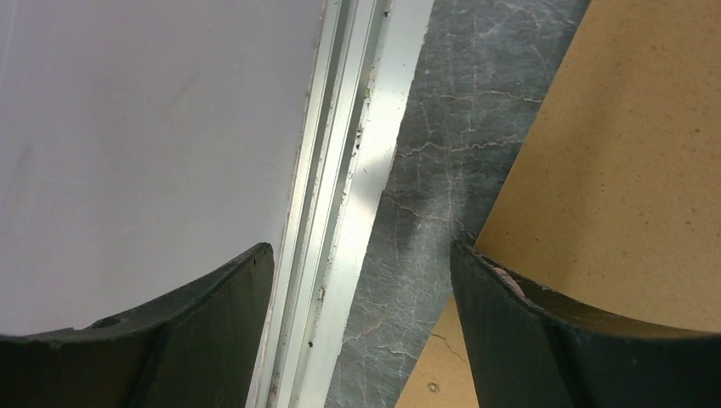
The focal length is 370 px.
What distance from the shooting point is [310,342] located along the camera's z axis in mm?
233

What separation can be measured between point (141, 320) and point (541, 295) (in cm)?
9.0

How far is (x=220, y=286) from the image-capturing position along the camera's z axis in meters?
0.097

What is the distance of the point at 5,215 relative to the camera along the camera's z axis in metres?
0.120

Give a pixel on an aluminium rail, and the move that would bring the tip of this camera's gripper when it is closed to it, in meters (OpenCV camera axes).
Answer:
[366,170], offset (0.002, -0.036, 0.030)

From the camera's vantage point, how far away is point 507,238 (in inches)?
5.43

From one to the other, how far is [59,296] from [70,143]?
63 mm

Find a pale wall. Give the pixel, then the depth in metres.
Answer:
(144, 144), 0.152 metres

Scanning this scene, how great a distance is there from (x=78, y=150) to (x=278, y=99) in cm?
10.5

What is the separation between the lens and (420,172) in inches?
6.00

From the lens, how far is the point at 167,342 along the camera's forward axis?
6.9cm

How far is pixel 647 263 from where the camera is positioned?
11.7 cm

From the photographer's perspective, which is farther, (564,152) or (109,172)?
(109,172)

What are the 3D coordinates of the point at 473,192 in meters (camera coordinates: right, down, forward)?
(0.042, -0.005, 0.143)

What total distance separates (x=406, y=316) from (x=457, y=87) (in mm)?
102

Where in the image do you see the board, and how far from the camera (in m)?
(612, 170), 0.117 m

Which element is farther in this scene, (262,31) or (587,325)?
(262,31)

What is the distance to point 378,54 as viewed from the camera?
6.60 inches

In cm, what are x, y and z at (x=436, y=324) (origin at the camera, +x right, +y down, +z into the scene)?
(3.1, 5.3, 16.2)

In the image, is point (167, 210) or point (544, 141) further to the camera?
point (167, 210)
